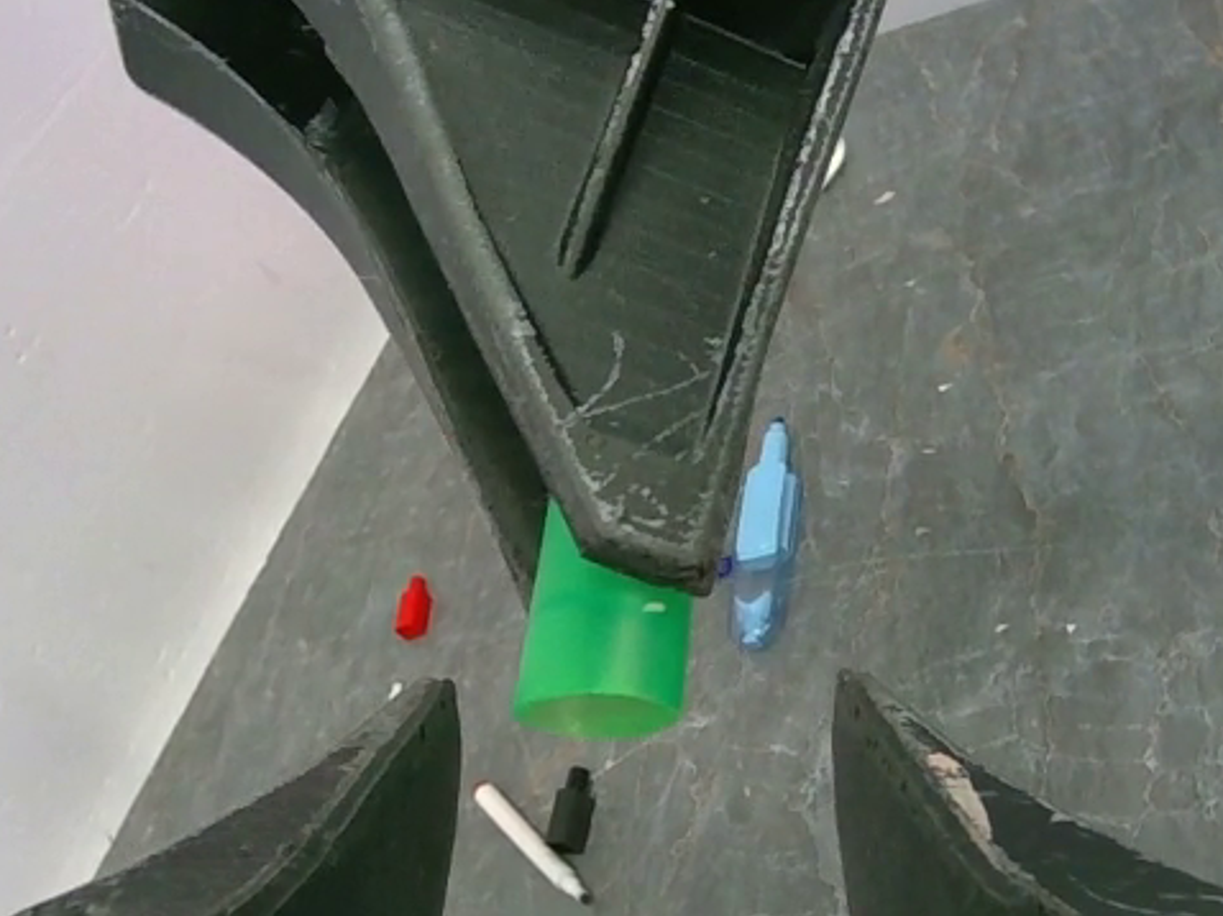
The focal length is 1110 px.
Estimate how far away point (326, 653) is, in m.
0.608
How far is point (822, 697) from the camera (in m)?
0.415
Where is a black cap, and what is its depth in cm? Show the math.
Pixel: (576, 802)
Opposite edges: (563, 853), (580, 768)
Apparent size = √((580 - 563)² + (853 - 768)²) = 87 px
Real size ≈ 3.5 cm
Distance from the camera = focal length · real size / apparent size = 1110 · 3.5 / 87 = 44.7 cm
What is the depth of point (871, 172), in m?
0.578
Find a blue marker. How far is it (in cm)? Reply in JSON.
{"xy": [766, 525], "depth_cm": 46.1}
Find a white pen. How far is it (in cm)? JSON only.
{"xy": [495, 802], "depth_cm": 46.6}
